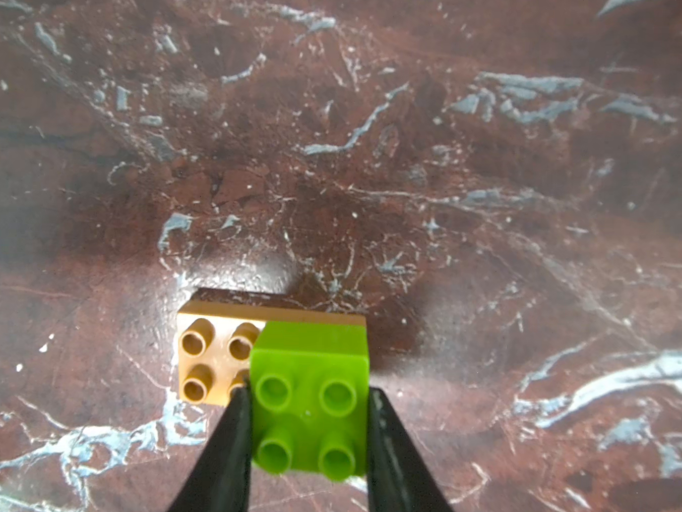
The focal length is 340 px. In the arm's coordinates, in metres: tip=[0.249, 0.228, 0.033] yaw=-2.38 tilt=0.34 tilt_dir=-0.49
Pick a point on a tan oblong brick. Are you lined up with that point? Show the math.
Tan oblong brick: pixel (211, 359)
Where the gripper would land: (309, 404)
Error right in the picture: about -0.035 m
Error up in the picture: about 0.001 m
Picture right, in the arm's axes = (cos(yaw), sin(yaw)) = (cos(-2.38), sin(-2.38)) = (-0.724, -0.690)
Picture up, in the arm's axes = (-sin(yaw), cos(yaw)) = (0.690, -0.724)
Move = error right * picture right + error up * picture up = -0.035 * (-0.724, -0.690) + 0.001 * (0.690, -0.724) = (0.026, 0.023) m
Goal = tip + move = (0.249, 0.228) + (0.026, 0.023) = (0.275, 0.251) m
Length of the move = sqrt(0.026^2 + 0.023^2) = 0.035 m
Lined up (within 0.02 m)? 0.035 >= 0.02, so no
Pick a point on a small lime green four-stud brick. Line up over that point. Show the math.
Small lime green four-stud brick: pixel (310, 384)
Where the gripper would land: (309, 404)
Error right in the picture: about 0.000 m
Error up in the picture: about 0.009 m
Picture right, in the arm's axes = (cos(yaw), sin(yaw)) = (cos(-2.38), sin(-2.38)) = (-0.724, -0.690)
Picture up, in the arm's axes = (-sin(yaw), cos(yaw)) = (0.690, -0.724)
Move = error right * picture right + error up * picture up = 0.000 * (-0.724, -0.690) + 0.009 * (0.690, -0.724) = (0.006, -0.007) m
Goal = tip + move = (0.249, 0.228) + (0.006, -0.007) = (0.255, 0.221) m
Length of the move = sqrt(0.006^2 + (-0.007)^2) = 0.009 m
Already lined up (within 0.02 m)? 0.009 < 0.02, so yes
